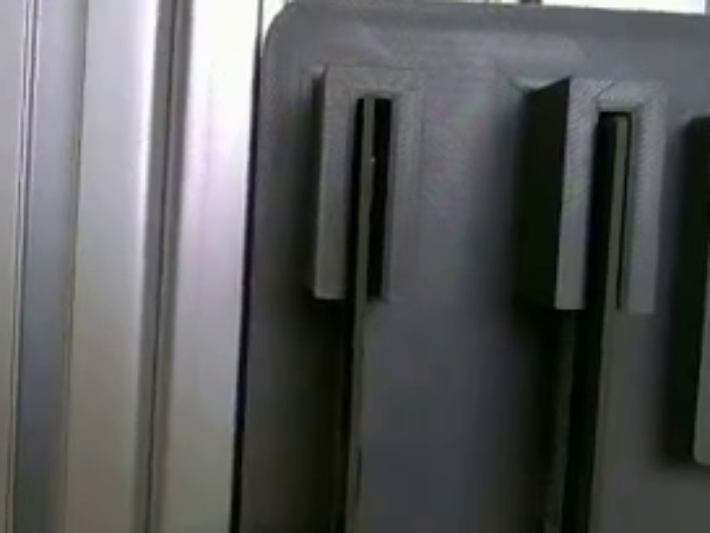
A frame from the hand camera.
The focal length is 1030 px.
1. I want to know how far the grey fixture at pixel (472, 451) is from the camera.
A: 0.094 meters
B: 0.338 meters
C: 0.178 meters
C
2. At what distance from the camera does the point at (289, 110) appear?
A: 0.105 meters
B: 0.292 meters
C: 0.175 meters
C
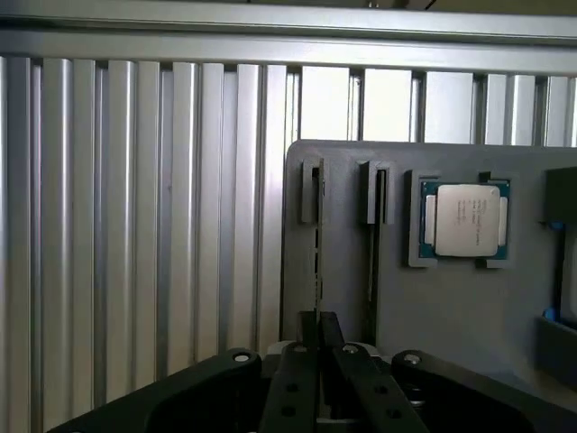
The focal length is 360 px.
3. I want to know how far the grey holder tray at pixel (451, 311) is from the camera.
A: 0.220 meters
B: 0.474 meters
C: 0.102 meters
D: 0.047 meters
A
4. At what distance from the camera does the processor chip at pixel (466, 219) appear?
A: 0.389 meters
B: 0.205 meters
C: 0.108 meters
B
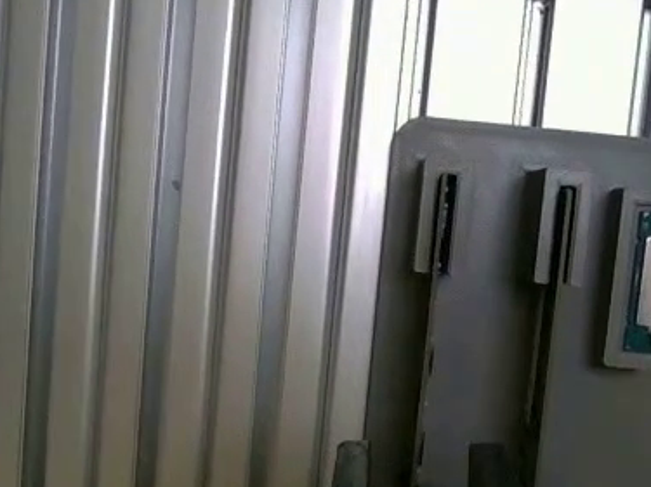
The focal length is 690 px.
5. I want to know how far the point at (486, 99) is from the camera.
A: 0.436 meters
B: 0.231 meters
B
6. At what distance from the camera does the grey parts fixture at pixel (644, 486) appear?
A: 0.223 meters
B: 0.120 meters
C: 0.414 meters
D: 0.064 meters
A
